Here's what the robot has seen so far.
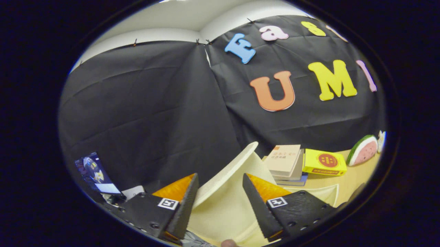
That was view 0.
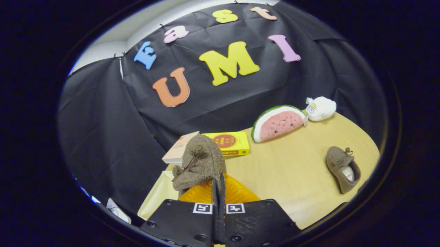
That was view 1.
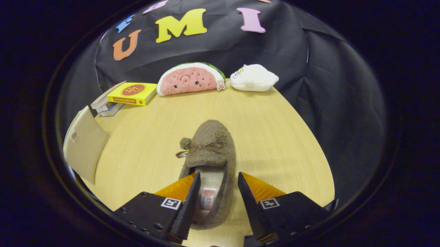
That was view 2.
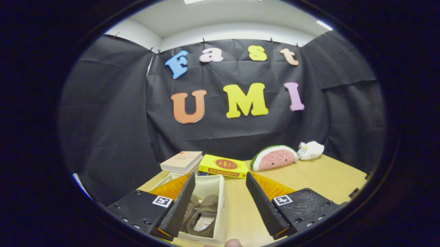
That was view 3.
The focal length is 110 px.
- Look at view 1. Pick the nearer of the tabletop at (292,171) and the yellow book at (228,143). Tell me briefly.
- Should be the tabletop.
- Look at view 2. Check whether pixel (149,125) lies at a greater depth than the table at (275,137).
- Yes.
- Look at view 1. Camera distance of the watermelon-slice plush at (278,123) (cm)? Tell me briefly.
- 48 centimetres or so.
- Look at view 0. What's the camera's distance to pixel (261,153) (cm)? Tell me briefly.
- 92 centimetres from the camera.
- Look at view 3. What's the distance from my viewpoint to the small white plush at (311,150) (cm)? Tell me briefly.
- Close to 52 centimetres.
